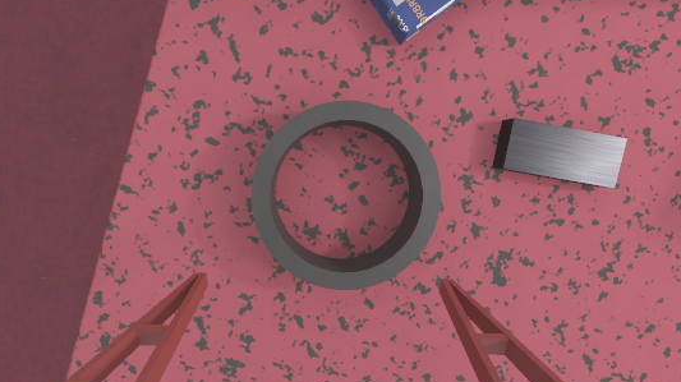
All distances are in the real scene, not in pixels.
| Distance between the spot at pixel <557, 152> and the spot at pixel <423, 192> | 3 in |
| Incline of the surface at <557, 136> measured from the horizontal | 0° |
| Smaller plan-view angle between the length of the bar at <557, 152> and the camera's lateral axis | 10° |
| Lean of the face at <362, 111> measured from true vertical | 90° |
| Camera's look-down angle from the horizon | 83° |
